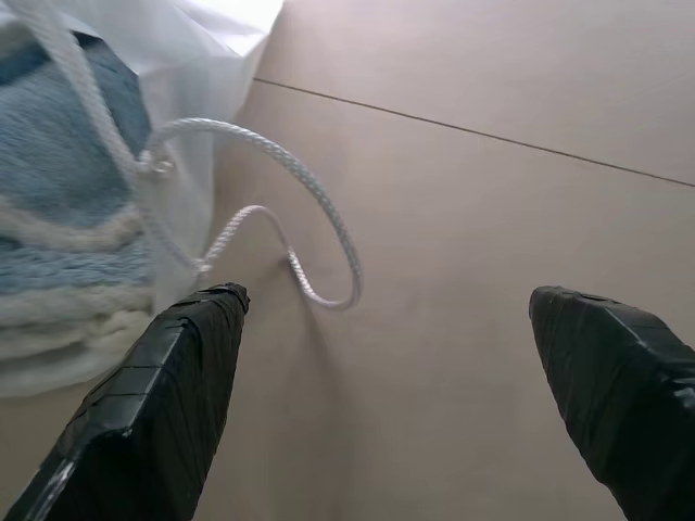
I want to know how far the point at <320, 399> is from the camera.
About 0.14 m.

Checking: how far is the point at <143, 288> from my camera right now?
About 0.15 m.

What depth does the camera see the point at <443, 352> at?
About 0.14 m.

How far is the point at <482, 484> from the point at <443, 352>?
About 0.04 m.

